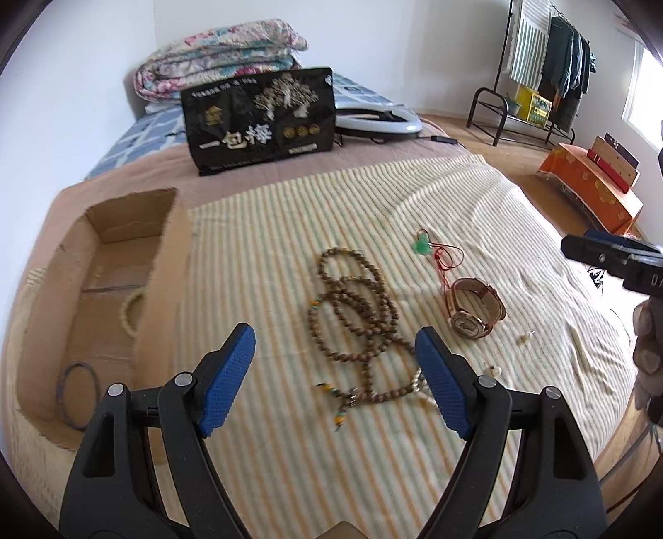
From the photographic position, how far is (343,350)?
193 millimetres

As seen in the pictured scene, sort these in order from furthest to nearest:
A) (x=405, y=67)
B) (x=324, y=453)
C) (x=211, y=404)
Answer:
1. (x=405, y=67)
2. (x=324, y=453)
3. (x=211, y=404)

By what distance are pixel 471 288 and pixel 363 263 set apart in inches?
4.51

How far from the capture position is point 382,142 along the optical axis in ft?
1.472

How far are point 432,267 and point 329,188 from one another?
0.167 metres

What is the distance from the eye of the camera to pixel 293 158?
0.392m

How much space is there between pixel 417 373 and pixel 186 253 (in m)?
0.245

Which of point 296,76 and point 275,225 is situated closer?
point 275,225

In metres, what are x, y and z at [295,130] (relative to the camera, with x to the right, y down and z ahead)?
(-0.058, -0.205, 0.362)

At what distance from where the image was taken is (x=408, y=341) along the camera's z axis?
0.654 ft

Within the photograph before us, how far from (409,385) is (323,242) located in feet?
0.531

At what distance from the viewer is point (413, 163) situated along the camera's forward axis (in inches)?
15.29

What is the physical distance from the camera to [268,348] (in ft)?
0.623

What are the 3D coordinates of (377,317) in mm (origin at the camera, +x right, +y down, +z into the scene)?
(38, 47, 209)

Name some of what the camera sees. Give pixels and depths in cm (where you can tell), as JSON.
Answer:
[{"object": "cardboard box", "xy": [160, 316], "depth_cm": 16.2}, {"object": "long brown bead necklace", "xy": [353, 302]}, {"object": "striped cloth", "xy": [269, 257], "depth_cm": 25.0}, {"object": "red cord", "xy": [438, 255]}, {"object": "pink-strap watch", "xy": [475, 307]}, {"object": "dark bangle", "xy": [77, 394]}]

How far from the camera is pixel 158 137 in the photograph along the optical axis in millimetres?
521

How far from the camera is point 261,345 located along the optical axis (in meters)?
0.191

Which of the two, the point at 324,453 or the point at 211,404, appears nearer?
the point at 211,404
